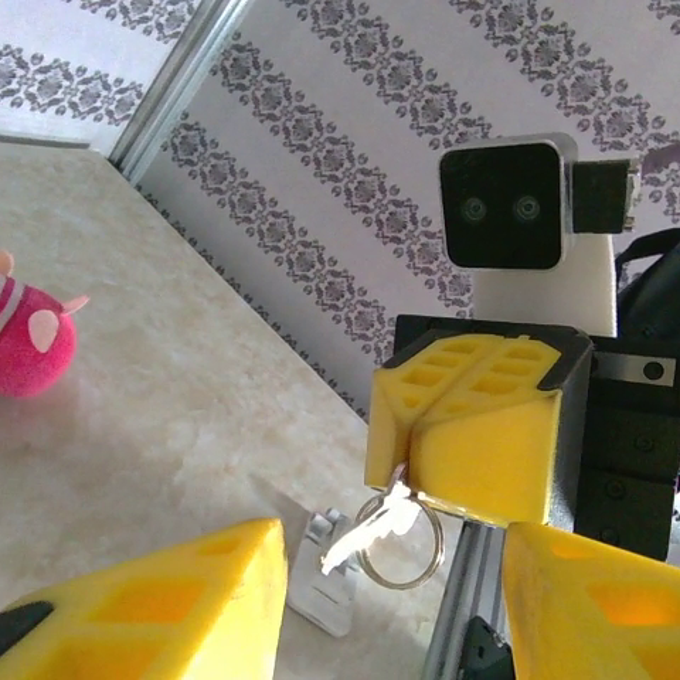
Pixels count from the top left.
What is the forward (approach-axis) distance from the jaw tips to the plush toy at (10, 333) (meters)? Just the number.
0.265
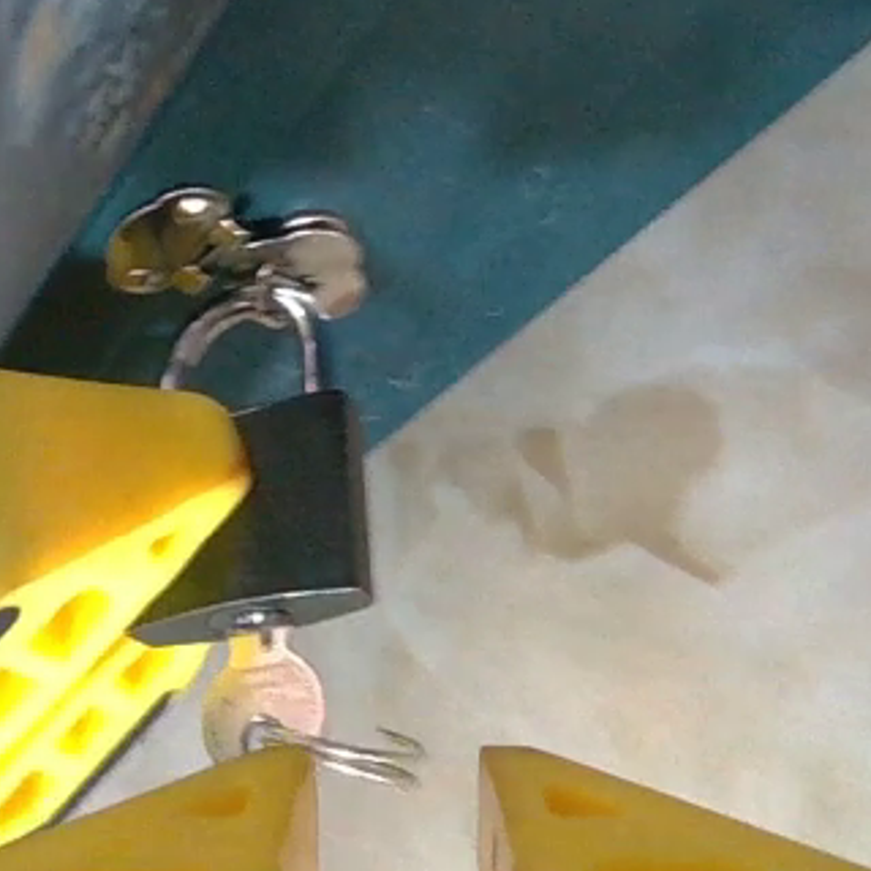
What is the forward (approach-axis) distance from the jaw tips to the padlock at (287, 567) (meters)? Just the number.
0.043
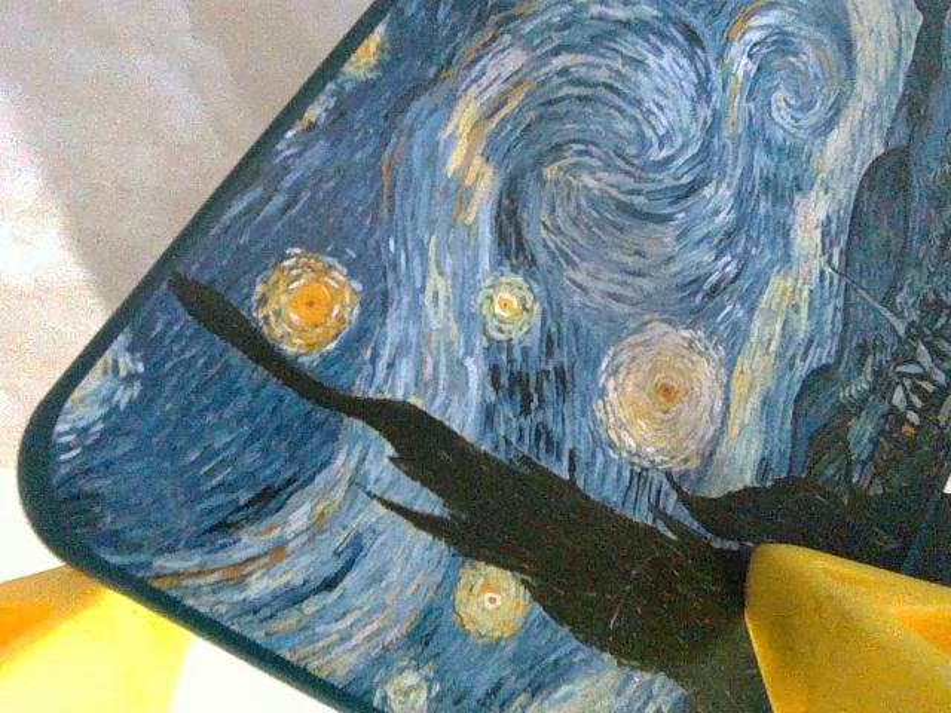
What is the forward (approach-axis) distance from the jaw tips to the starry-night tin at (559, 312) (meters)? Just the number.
0.013
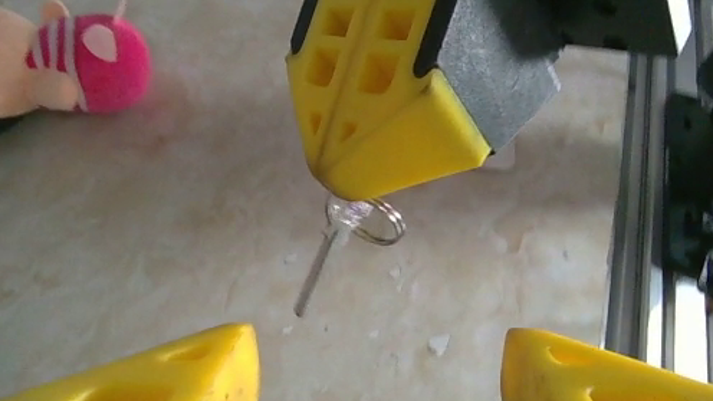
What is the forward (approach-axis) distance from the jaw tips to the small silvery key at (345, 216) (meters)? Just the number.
0.059
